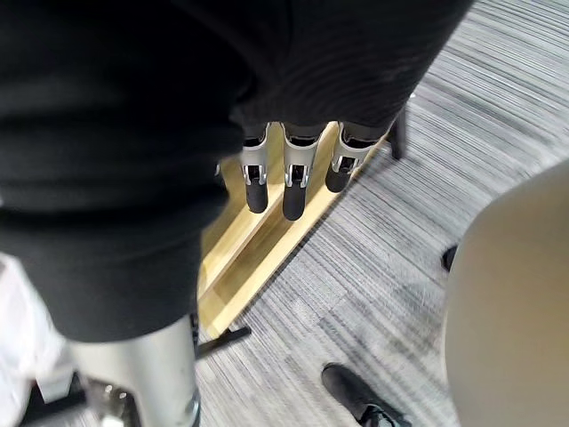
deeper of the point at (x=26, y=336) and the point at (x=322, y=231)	the point at (x=322, y=231)
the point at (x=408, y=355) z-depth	481 millimeters
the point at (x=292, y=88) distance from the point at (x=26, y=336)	259 millimeters
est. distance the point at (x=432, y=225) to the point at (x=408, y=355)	239 millimeters
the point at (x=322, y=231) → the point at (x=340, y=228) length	40 millimeters
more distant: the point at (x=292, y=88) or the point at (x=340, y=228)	the point at (x=340, y=228)
